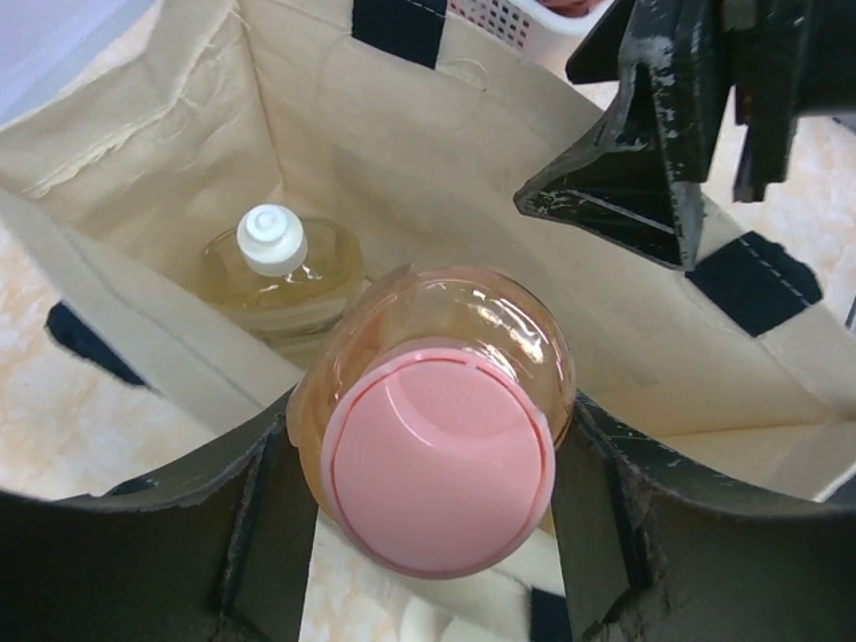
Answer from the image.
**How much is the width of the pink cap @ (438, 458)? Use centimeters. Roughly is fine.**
4 cm, roughly.

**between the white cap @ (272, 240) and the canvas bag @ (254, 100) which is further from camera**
The canvas bag is deeper.

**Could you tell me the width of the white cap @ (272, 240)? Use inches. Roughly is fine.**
roughly 1 in

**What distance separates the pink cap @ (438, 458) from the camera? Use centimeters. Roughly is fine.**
Close to 9 cm.

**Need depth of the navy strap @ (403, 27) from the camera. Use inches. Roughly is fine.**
Looks like 8 in.

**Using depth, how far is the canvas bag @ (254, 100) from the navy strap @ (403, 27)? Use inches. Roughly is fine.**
Best guess: 4 in.

